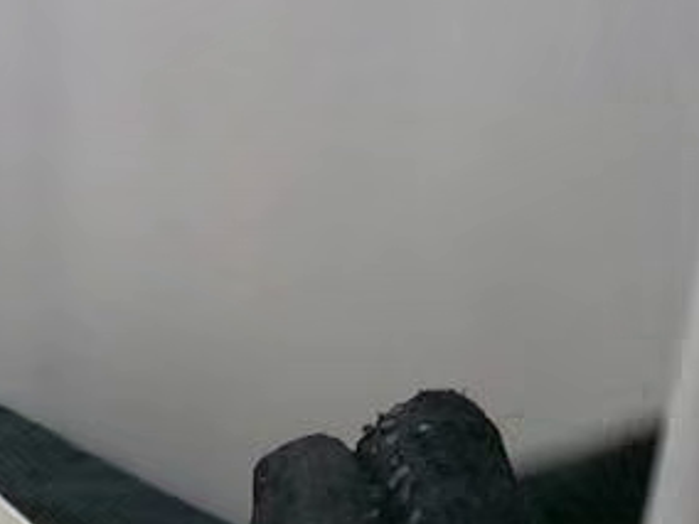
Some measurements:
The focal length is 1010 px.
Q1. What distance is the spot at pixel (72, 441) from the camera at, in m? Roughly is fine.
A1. About 0.88 m from the camera.

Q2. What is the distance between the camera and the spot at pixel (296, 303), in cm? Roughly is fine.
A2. 70 cm.

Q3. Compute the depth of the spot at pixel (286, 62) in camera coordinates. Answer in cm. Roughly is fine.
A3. 68 cm, roughly.

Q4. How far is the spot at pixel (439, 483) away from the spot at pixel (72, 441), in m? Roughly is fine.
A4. Roughly 0.85 m.

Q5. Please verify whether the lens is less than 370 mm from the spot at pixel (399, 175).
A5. No.

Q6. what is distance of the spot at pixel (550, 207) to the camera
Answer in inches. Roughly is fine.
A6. Looks like 22 in.

